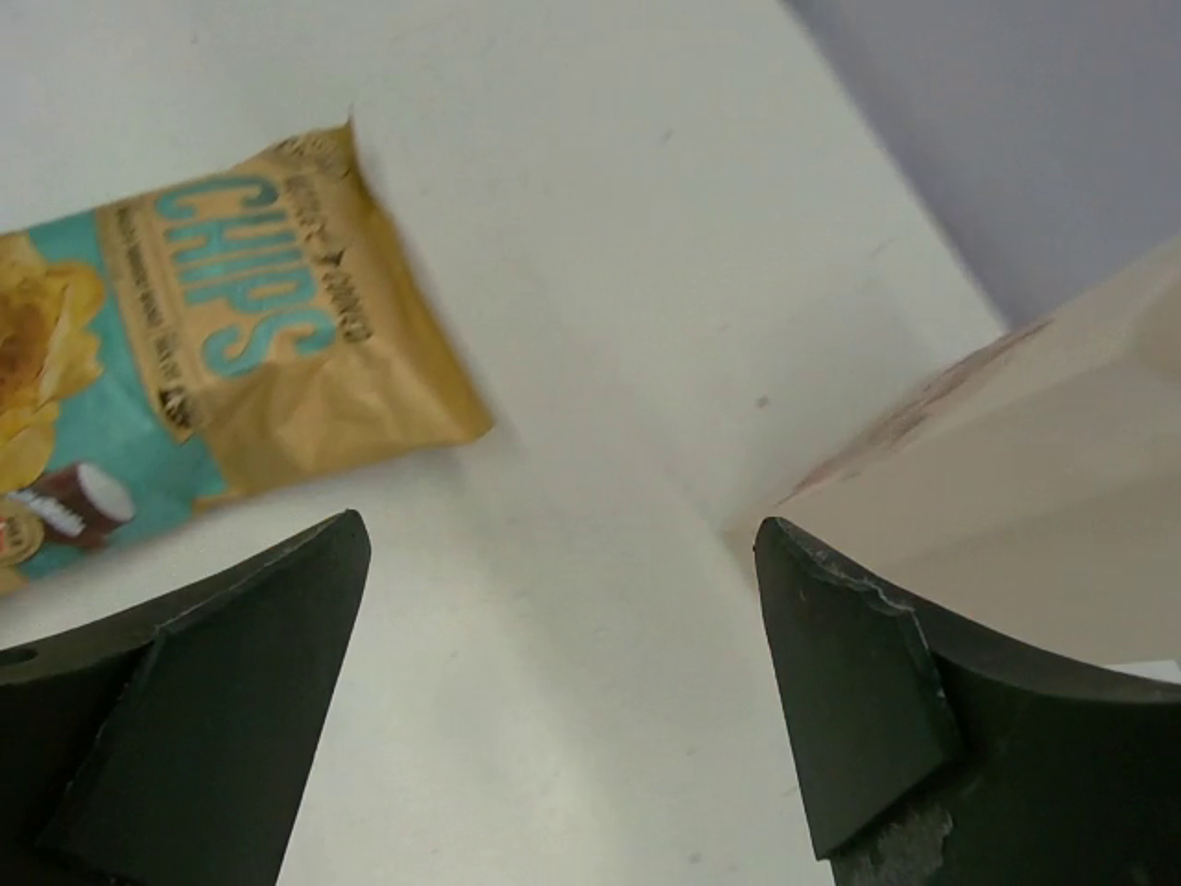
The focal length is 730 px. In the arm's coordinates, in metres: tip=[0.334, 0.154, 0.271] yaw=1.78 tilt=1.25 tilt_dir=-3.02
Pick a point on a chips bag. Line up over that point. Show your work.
Chips bag: pixel (203, 349)
Spot straight below the gripper: (457, 645)
Offset right in the picture: about -0.121 m
Offset up in the picture: about 0.108 m
Picture right, in the arm's axes = (cos(yaw), sin(yaw)) = (cos(1.78), sin(1.78)) = (-0.208, 0.978)
Picture up, in the arm's axes = (-sin(yaw), cos(yaw)) = (-0.978, -0.208)
Move = offset right * picture right + offset up * picture up = -0.121 * (-0.208, 0.978) + 0.108 * (-0.978, -0.208) = (-0.080, -0.141) m
Goal = tip + move = (0.334, 0.154) + (-0.080, -0.141) = (0.254, 0.013) m
Length of the move = sqrt((-0.080)^2 + (-0.141)^2) = 0.162 m
Lined up before the move (within 0.02 m)? 0.162 >= 0.02, so no
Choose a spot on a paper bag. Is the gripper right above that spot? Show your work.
Paper bag: pixel (1036, 482)
Spot straight below the gripper: (457, 645)
Offset right in the picture: about 0.155 m
Offset up in the picture: about 0.033 m
Picture right, in the arm's axes = (cos(yaw), sin(yaw)) = (cos(1.78), sin(1.78)) = (-0.208, 0.978)
Picture up, in the arm's axes = (-sin(yaw), cos(yaw)) = (-0.978, -0.208)
Move = offset right * picture right + offset up * picture up = 0.155 * (-0.208, 0.978) + 0.033 * (-0.978, -0.208) = (-0.065, 0.145) m
Goal = tip + move = (0.334, 0.154) + (-0.065, 0.145) = (0.269, 0.299) m
Length of the move = sqrt((-0.065)^2 + 0.145^2) = 0.159 m
Lined up (within 0.02 m)? 0.159 >= 0.02, so no
